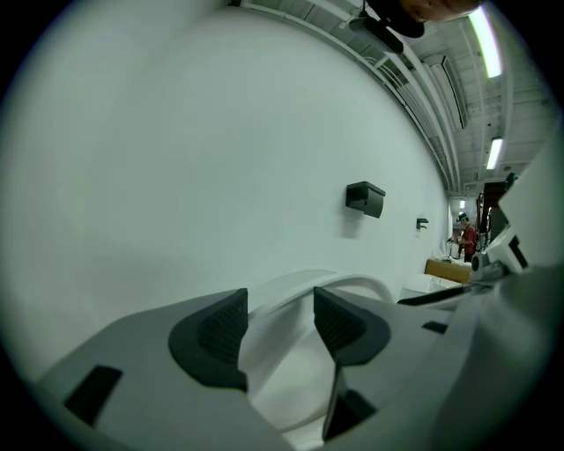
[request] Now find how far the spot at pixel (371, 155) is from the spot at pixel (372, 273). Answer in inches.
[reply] ~27.5 inches.
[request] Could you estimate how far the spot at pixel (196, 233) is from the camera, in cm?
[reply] ~35.5 centimeters.
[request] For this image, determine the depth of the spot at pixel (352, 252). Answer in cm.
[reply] ~58.6 centimeters.
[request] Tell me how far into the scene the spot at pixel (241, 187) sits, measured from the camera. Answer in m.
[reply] ~0.399 meters.
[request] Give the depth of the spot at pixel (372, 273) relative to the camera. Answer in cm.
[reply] ~66.9 centimeters.
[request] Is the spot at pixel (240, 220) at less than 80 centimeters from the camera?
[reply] Yes.
